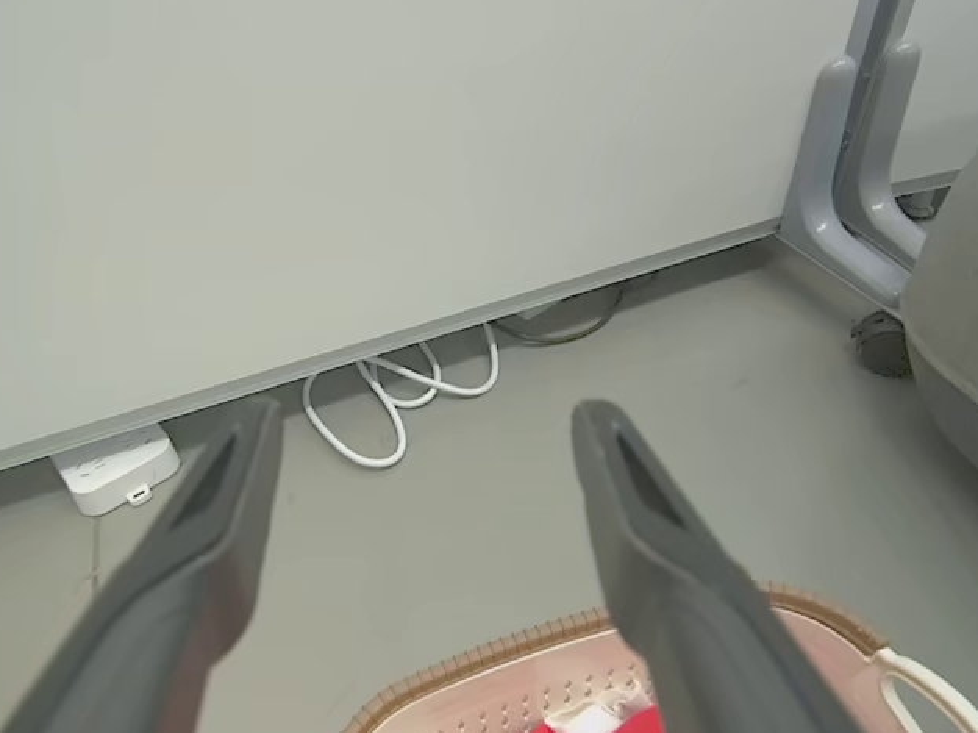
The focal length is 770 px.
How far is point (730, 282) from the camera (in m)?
0.843
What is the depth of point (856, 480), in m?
0.635
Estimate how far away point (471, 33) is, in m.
0.540
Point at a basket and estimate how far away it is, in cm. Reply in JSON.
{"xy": [455, 715], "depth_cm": 39.7}
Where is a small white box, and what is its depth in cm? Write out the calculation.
Position in the image: (114, 468)
Edge pixels: (69, 489), (177, 454)
Span in pixels = √((177 − 69)² + (489 − 454)²) = 114 px
Actual span ≈ 9.3 cm
Distance = focal length × actual span / span in pixels = 770 × 9.3 / 114 = 62.8 cm
